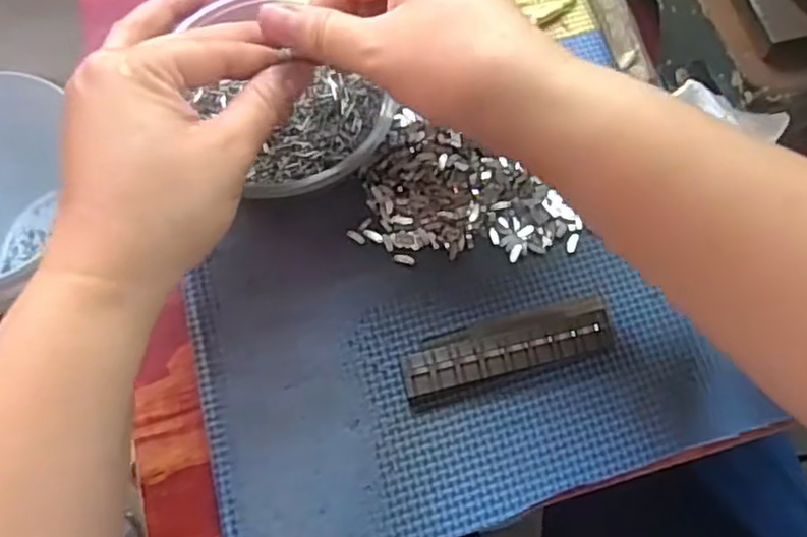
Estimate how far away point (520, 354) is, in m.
0.325
